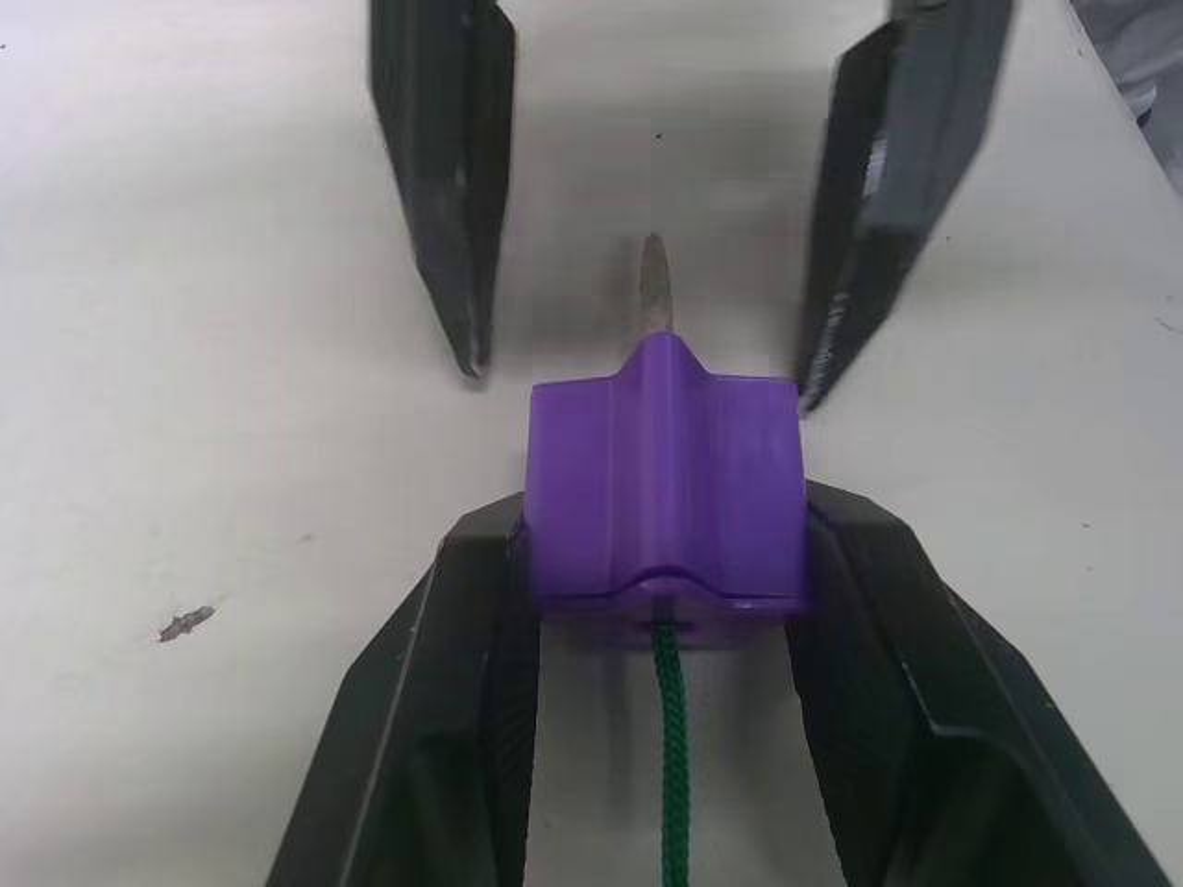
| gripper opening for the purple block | 1.2 in. |
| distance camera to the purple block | 3.0 in. |
